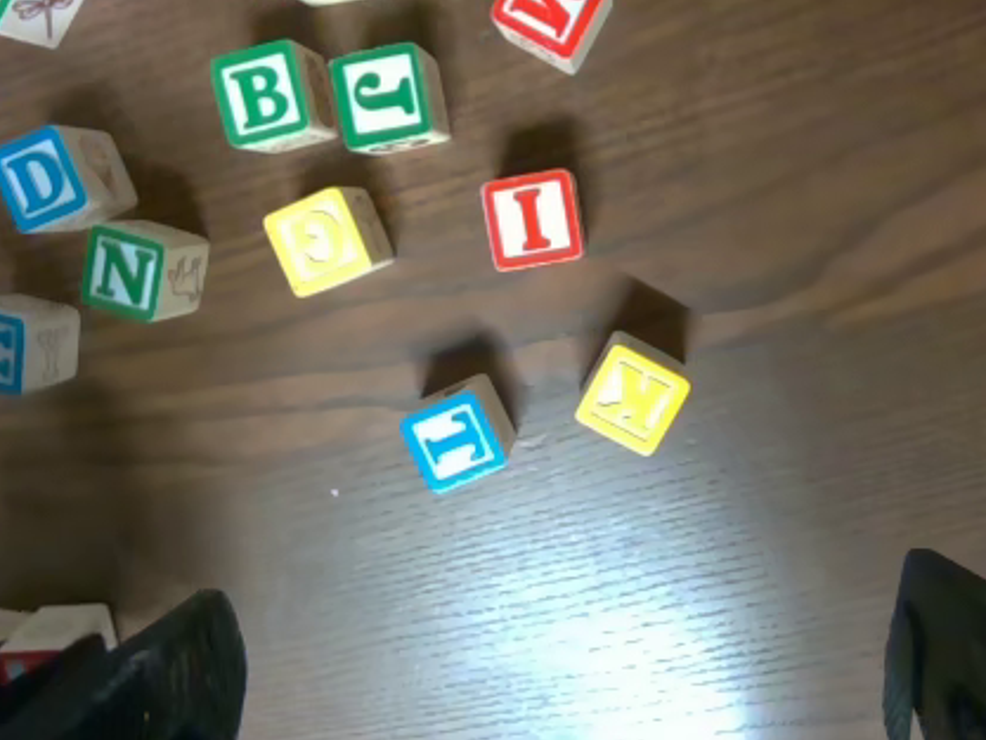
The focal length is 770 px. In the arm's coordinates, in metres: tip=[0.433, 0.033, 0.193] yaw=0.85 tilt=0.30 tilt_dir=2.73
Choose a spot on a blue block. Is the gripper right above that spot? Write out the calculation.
Blue block: pixel (452, 443)
Going straight down, the gripper lands at: (594, 386)
Gap right in the image: about -0.050 m
Gap up in the image: about -0.022 m
Image right, in the arm's axes = (cos(yaw), sin(yaw)) = (cos(0.85), sin(0.85)) = (0.660, 0.751)
Image up, in the arm's axes = (-sin(yaw), cos(yaw)) = (-0.751, 0.660)
Move = gap right * image right + gap up * image up = -0.050 * (0.660, 0.751) + (-0.022) * (-0.751, 0.660) = (-0.016, -0.052) m
Goal = tip + move = (0.433, 0.033) + (-0.016, -0.052) = (0.417, -0.019) m
Distance to move = sqrt((-0.016)^2 + (-0.052)^2) = 0.054 m
Lined up (within 0.02 m)? 0.054 >= 0.02, so no
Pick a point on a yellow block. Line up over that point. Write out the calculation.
Yellow block: pixel (637, 391)
Going straight down, the gripper lands at: (594, 386)
Gap right in the image: about 0.015 m
Gap up in the image: about -0.002 m
Image right, in the arm's axes = (cos(yaw), sin(yaw)) = (cos(0.85), sin(0.85)) = (0.660, 0.751)
Image up, in the arm's axes = (-sin(yaw), cos(yaw)) = (-0.751, 0.660)
Move = gap right * image right + gap up * image up = 0.015 * (0.660, 0.751) + (-0.002) * (-0.751, 0.660) = (0.011, 0.010) m
Goal = tip + move = (0.433, 0.033) + (0.011, 0.010) = (0.444, 0.043) m
Distance to move = sqrt(0.011^2 + 0.010^2) = 0.015 m
Lined up before the move (within 0.02 m)? 0.015 < 0.02, so yes
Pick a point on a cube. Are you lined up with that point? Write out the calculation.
Cube: pixel (554, 5)
Going straight down, the gripper lands at: (594, 386)
Gap right in the image: about -0.013 m
Gap up in the image: about 0.124 m
Image right, in the arm's axes = (cos(yaw), sin(yaw)) = (cos(0.85), sin(0.85)) = (0.660, 0.751)
Image up, in the arm's axes = (-sin(yaw), cos(yaw)) = (-0.751, 0.660)
Move = gap right * image right + gap up * image up = -0.013 * (0.660, 0.751) + 0.124 * (-0.751, 0.660) = (-0.102, 0.072) m
Goal = tip + move = (0.433, 0.033) + (-0.102, 0.072) = (0.331, 0.105) m
Distance to move = sqrt((-0.102)^2 + 0.072^2) = 0.125 m
Lined up (within 0.02 m)? 0.125 >= 0.02, so no
